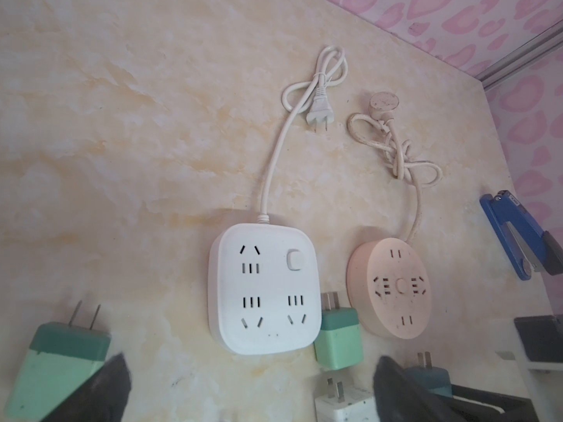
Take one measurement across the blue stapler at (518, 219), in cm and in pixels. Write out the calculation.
Actual size: about 14.4 cm
Endpoints: (503, 190), (546, 271)
Size in pixels = sqrt((546 - 503)^2 + (271 - 190)^2) = 92 px
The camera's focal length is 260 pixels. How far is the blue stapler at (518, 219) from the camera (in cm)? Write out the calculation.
Distance from the camera = focal length * actual size / size in pixels = 260 * 14.4 / 92 = 40.7 cm
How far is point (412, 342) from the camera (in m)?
0.31
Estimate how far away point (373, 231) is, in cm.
32.8
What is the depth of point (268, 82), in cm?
31.3
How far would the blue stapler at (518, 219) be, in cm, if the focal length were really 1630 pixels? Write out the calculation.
Distance from the camera = focal length * actual size / size in pixels = 1630 * 14.4 / 92 = 255.1 cm
